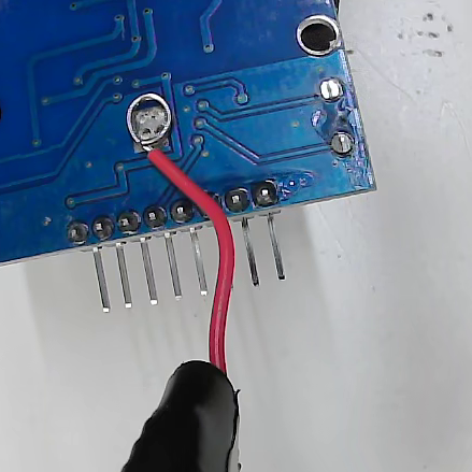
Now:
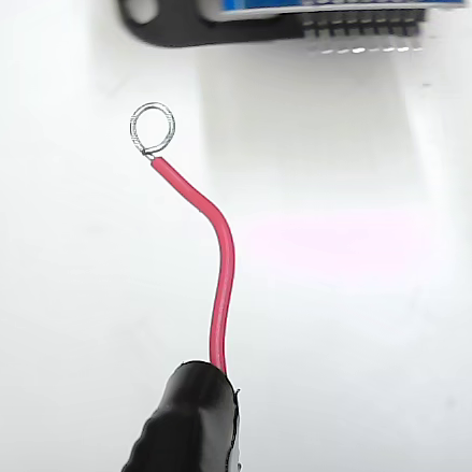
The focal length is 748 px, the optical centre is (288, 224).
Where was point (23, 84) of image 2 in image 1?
out of view
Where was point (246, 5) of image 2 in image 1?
out of view
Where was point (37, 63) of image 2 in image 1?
out of view
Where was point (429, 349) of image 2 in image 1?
out of view
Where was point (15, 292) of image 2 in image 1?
out of view
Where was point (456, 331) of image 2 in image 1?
out of view
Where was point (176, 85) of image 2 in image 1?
out of view
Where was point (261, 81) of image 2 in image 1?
hidden
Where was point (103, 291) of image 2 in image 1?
out of view
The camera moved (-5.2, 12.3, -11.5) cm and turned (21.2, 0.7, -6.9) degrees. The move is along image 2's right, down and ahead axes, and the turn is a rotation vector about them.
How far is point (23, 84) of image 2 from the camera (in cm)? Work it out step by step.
Same point in image 1: out of view, so can't triangulate
Estimated depth ≈ 33.1 cm
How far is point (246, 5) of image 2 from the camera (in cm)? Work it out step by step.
Same point in image 1: out of view, so can't triangulate
Estimated depth ≈ 24.1 cm
